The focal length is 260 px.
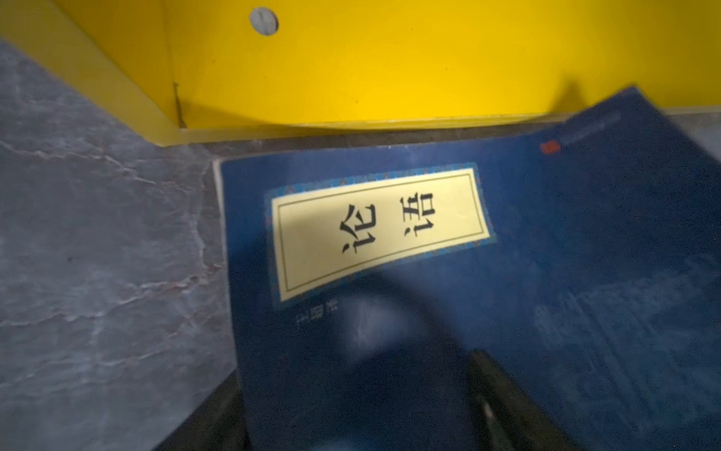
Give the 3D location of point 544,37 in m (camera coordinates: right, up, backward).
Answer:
(0.100, 0.096, -0.137)

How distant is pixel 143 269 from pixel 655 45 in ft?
1.02

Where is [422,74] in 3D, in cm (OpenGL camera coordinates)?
(2.8, 6.4, -11.5)

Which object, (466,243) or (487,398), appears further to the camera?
(466,243)

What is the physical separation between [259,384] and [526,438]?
0.234ft

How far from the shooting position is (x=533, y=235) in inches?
4.54

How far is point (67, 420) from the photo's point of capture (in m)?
0.08

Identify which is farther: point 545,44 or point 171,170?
point 545,44

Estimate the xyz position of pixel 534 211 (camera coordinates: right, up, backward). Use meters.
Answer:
(0.079, 0.006, -0.117)

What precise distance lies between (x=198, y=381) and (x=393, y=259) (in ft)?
0.27

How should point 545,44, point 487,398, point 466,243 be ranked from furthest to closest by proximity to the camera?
point 545,44 > point 466,243 > point 487,398

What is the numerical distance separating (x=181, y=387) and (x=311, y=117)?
0.339ft

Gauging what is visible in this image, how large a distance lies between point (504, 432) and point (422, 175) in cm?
8.0

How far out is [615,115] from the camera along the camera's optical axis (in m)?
0.12

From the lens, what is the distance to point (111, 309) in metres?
0.09

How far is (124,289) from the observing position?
3.49 inches

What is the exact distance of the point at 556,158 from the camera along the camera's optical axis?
0.402 feet

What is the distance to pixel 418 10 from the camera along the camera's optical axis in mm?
115

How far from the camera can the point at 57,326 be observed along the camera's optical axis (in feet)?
0.27

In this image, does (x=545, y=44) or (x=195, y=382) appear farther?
(x=545, y=44)

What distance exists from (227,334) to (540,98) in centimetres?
18.1

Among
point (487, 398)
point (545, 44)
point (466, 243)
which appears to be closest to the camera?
point (487, 398)

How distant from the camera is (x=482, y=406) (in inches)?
3.32
